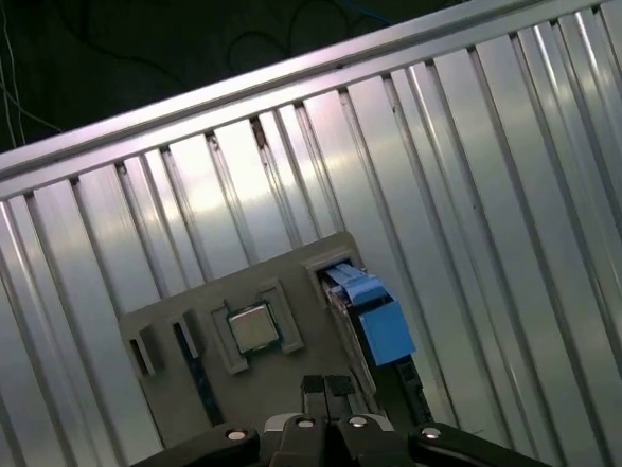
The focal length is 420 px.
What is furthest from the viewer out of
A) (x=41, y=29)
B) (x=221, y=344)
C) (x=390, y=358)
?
(x=41, y=29)

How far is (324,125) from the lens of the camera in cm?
36.1

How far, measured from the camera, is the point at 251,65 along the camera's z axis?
117.6 centimetres

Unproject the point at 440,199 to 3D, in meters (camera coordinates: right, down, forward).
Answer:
(0.112, -0.029, 0.369)

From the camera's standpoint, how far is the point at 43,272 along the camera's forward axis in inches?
13.55

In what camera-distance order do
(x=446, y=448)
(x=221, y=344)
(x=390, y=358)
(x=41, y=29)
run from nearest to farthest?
(x=446, y=448), (x=390, y=358), (x=221, y=344), (x=41, y=29)

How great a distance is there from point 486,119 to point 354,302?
10.09 inches

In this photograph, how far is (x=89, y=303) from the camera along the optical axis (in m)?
0.347

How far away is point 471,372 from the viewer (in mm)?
369

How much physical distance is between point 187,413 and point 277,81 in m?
0.290

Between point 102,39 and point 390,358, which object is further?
point 102,39

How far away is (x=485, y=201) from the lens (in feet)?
1.216

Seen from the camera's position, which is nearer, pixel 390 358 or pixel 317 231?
pixel 390 358

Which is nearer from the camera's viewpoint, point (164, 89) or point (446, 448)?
point (446, 448)

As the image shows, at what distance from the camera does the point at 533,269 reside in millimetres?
374

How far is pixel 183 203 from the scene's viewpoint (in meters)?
0.356

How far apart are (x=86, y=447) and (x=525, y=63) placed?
50.7 centimetres

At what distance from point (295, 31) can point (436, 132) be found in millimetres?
963

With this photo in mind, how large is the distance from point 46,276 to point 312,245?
226 millimetres

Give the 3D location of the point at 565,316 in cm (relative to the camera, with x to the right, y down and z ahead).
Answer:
(22.5, 7.3, 37.6)

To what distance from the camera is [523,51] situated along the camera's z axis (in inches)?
14.71

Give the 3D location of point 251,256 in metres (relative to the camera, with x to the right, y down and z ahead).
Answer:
(-0.051, 0.020, 0.358)

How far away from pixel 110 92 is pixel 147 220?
3.211 feet
